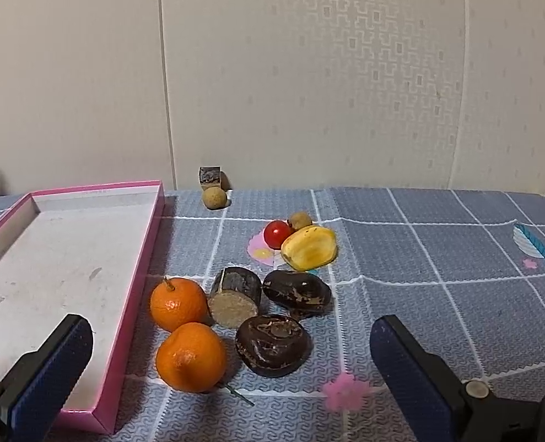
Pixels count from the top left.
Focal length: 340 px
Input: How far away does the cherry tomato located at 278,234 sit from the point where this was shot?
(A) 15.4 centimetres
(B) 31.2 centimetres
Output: B
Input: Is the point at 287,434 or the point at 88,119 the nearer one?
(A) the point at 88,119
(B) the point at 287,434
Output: B
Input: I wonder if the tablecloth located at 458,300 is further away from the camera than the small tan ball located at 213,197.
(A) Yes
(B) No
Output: B
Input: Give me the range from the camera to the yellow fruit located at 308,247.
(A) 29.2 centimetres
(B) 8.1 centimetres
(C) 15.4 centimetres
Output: A
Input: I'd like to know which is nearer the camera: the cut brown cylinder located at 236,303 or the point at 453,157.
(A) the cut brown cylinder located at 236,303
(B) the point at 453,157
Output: A
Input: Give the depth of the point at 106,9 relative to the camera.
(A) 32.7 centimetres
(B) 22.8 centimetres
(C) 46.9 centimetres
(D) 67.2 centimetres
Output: A
